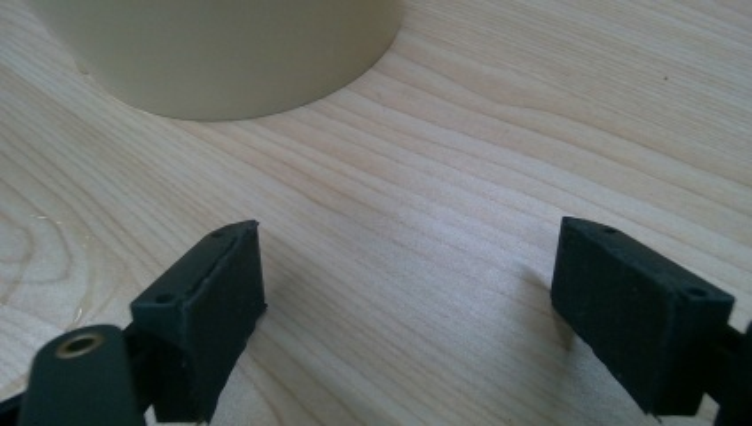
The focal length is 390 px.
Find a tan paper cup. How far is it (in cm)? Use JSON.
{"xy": [199, 59], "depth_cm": 10.7}
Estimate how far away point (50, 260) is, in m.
0.11
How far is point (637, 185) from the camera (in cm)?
11.8
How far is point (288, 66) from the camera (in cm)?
11.8
